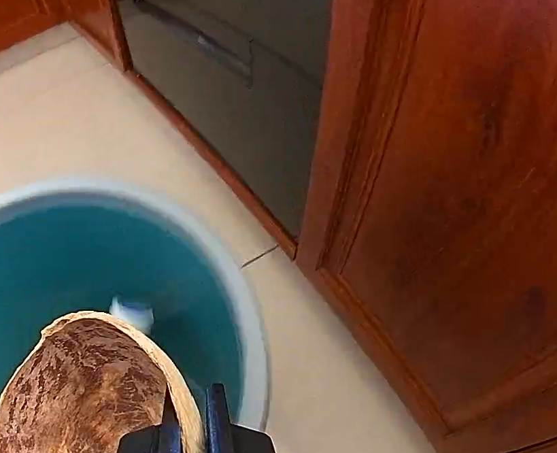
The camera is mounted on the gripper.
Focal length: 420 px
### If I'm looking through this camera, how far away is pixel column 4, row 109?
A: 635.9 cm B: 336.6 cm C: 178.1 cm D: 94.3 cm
D

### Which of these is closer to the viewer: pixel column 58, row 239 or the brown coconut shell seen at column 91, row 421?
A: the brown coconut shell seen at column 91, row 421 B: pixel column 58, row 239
A

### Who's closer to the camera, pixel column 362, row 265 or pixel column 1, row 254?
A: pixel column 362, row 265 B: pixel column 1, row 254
B

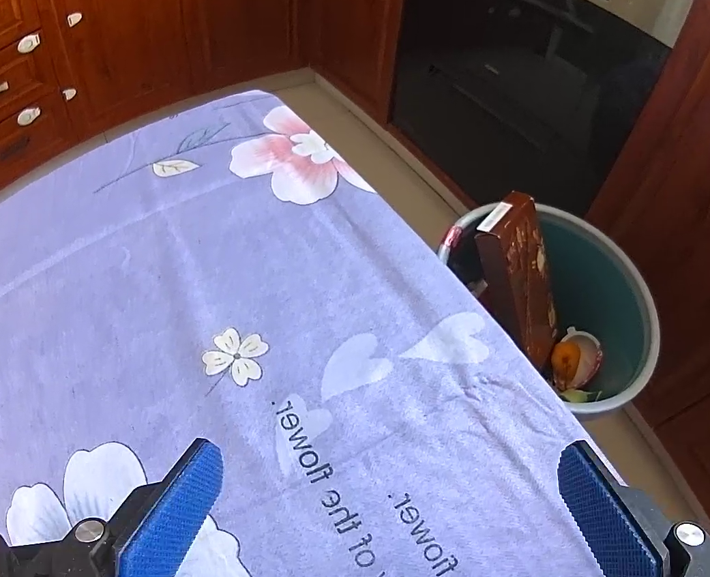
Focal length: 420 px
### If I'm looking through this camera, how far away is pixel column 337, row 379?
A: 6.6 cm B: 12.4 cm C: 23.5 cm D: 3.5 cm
C

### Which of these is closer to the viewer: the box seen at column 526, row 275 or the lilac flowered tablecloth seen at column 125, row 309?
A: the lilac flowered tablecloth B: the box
A

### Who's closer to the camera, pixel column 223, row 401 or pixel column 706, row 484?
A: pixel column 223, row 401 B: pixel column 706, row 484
A

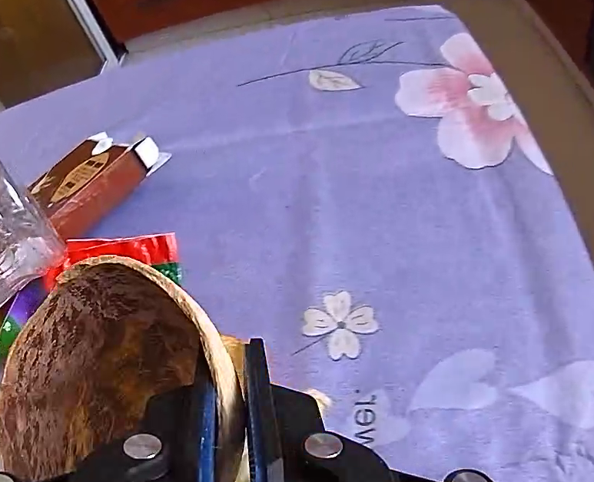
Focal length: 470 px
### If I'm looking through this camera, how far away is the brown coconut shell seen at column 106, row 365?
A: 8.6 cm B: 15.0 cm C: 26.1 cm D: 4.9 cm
B

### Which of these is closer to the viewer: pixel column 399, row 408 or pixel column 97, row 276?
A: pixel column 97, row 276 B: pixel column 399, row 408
A

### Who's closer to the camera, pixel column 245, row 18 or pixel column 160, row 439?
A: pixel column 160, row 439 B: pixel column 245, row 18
A

